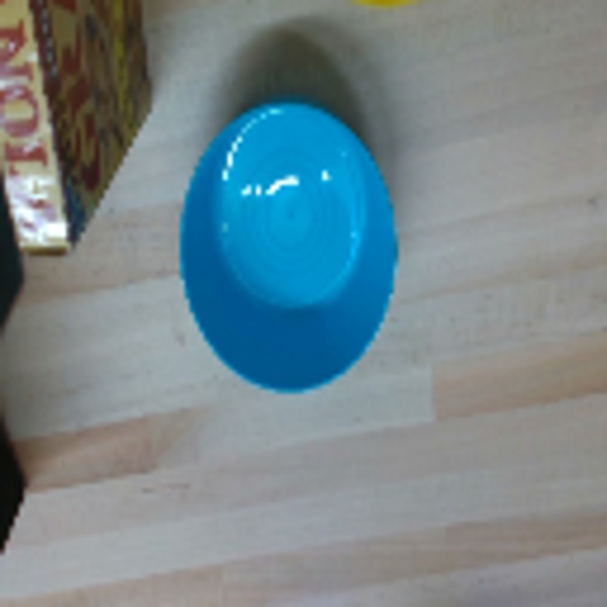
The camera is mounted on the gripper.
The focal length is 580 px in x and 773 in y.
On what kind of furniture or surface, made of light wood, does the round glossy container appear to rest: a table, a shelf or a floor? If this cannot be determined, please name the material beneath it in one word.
Wood
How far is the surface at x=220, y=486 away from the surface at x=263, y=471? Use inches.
Roughly 1.2 inches.
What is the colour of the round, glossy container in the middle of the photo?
The container is blue.
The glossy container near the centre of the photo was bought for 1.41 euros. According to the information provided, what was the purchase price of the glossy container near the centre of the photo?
1.41 euros
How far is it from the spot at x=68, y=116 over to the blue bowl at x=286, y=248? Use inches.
It comes to 5.9 inches.
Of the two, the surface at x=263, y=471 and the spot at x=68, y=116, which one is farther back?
Farther: the surface at x=263, y=471
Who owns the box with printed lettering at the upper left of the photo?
The photo does not show who owns the box, so I cannot tell.
